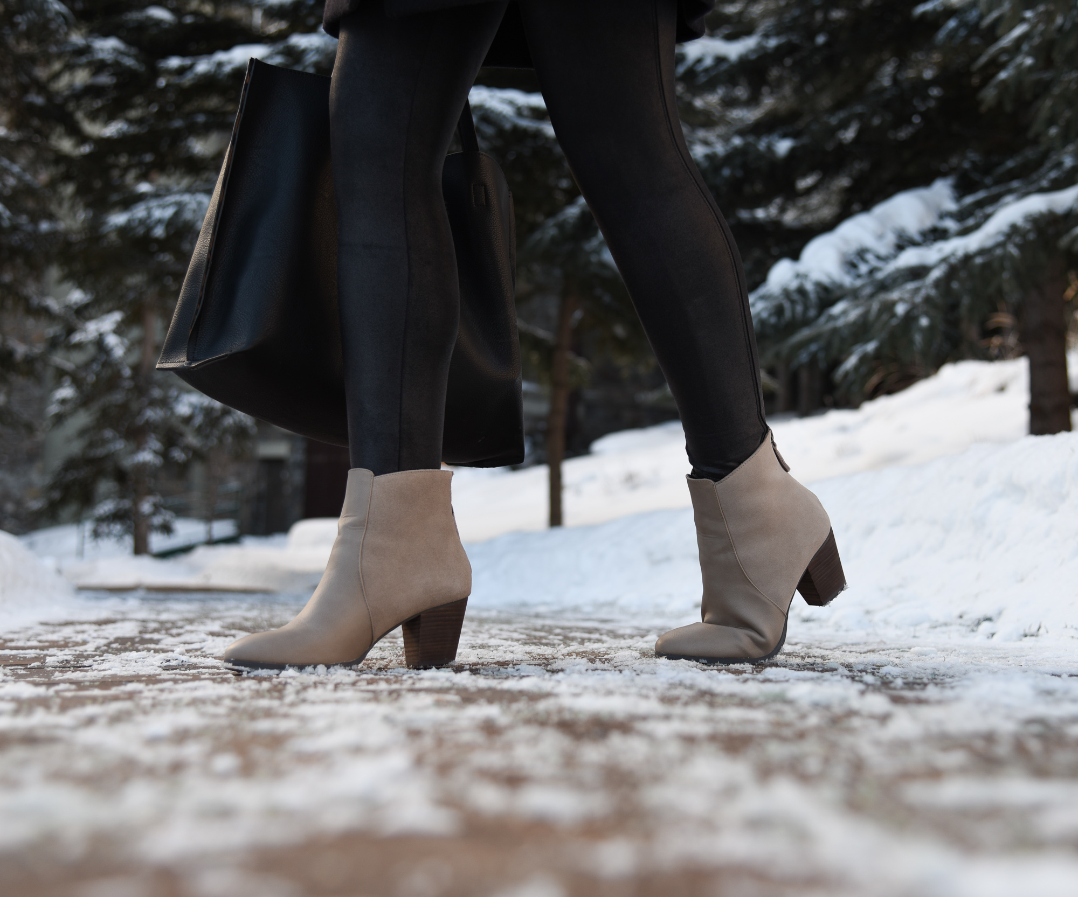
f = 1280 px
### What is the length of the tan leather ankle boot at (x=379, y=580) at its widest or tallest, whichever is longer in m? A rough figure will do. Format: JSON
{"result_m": 0.3}

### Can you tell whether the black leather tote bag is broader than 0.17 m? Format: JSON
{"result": true}

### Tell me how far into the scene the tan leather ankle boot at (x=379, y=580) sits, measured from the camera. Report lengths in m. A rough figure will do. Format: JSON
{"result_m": 1.3}

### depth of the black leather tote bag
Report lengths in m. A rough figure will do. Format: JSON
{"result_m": 1.4}

